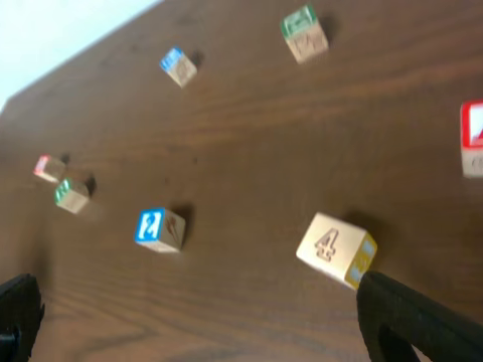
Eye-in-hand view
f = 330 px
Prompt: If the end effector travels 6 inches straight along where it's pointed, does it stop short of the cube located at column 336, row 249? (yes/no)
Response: no

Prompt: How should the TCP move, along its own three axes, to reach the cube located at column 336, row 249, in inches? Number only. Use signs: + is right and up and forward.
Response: 3.1, -1.6, 3.1

